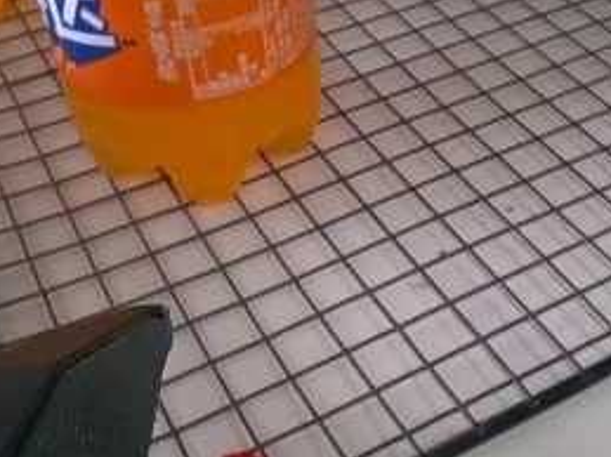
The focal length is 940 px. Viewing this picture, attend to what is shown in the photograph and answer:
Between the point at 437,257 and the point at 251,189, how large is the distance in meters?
0.053

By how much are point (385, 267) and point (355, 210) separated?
0.068ft

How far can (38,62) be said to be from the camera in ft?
0.935

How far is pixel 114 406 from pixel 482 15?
0.225 metres

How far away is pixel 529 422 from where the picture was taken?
178 millimetres

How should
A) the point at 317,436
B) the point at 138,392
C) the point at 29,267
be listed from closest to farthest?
the point at 138,392 < the point at 317,436 < the point at 29,267

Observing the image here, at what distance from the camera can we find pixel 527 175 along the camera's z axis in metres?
0.232

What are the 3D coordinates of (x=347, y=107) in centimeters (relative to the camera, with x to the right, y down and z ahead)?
(1.2, -3.4, 25.9)

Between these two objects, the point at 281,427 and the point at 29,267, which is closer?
the point at 281,427

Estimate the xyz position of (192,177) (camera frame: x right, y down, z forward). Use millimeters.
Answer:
(-27, -12, 230)

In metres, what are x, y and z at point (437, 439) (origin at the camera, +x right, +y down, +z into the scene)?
(0.025, 0.041, 0.178)

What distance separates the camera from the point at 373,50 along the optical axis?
278 millimetres

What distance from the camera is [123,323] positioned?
98 mm

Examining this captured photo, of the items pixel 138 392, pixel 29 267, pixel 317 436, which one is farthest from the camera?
pixel 29 267

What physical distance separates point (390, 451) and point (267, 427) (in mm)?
25

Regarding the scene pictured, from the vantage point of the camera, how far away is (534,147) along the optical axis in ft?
0.784

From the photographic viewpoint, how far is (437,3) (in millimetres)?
294

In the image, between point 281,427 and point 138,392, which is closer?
point 138,392

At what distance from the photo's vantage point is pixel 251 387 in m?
0.192

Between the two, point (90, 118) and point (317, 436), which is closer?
point (317, 436)

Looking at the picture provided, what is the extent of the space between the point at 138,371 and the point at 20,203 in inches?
6.02

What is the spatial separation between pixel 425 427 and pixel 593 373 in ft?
0.119

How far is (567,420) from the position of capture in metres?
0.178
